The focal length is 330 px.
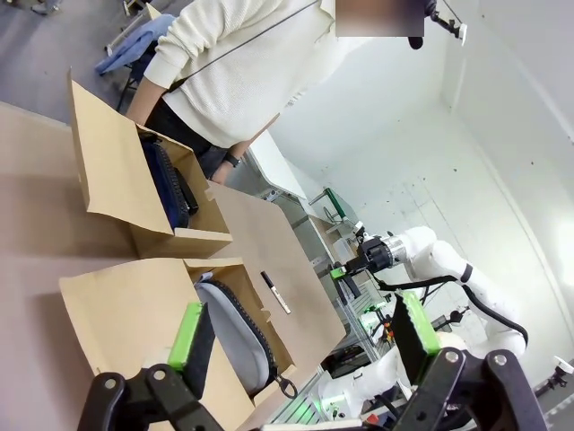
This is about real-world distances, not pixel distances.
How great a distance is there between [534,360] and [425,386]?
3.762 metres

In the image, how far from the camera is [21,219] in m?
0.326

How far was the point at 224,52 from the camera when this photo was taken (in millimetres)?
713

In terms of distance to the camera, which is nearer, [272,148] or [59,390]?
[59,390]

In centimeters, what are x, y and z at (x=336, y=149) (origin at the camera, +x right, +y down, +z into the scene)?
(52.3, -74.0, 332.6)

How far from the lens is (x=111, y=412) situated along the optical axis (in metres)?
0.068

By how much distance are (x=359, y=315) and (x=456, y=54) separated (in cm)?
267.6

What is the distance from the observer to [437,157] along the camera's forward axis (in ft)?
10.589

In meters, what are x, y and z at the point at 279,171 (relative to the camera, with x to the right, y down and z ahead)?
(-0.040, -0.265, 1.771)

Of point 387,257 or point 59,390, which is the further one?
point 387,257

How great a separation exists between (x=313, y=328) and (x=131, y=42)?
2.121 m

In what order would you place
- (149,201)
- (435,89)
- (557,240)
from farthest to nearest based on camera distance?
(435,89) > (557,240) > (149,201)

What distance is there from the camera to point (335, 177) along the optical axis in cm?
357.9

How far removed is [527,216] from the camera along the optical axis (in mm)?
2858

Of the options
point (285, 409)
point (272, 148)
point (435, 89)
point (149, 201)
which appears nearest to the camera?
point (149, 201)

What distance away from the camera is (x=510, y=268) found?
274.7 cm

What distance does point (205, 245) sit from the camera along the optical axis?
1.958 feet

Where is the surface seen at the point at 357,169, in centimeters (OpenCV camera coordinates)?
(77.8, -56.2, 350.1)

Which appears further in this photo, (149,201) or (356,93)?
(356,93)

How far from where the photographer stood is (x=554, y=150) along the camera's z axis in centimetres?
210.6

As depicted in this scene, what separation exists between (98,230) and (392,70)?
2853 mm

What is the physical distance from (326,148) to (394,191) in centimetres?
85.8

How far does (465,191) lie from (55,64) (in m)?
3.815
